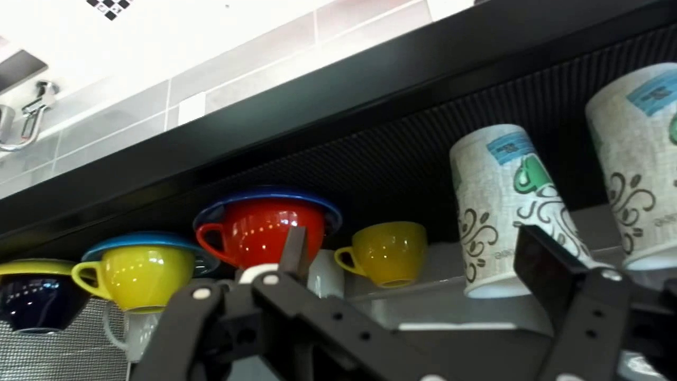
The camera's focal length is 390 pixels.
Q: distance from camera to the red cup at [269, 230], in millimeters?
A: Approximately 323 millimeters.
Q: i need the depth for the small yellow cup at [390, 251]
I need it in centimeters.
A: Approximately 44.4 centimeters.
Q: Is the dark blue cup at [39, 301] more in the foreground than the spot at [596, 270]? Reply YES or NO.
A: NO.
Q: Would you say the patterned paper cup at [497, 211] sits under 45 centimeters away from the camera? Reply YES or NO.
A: YES.
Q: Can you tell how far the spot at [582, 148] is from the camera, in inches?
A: Approximately 13.1 inches.
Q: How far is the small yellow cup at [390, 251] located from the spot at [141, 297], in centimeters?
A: Approximately 26.3 centimeters.
